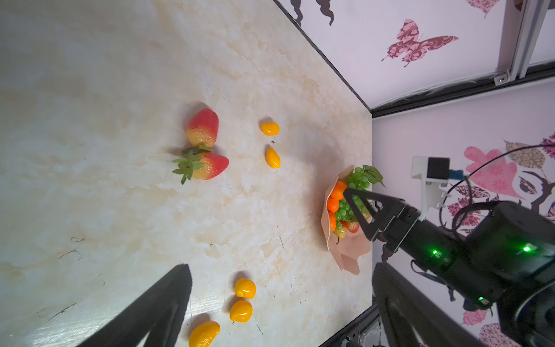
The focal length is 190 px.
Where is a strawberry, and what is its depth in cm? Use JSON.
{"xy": [203, 124], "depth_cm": 25.7}
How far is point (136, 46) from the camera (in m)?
0.232
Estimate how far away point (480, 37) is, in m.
0.538
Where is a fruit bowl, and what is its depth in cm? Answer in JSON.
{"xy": [351, 247], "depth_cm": 53.2}
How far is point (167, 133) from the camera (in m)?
0.251
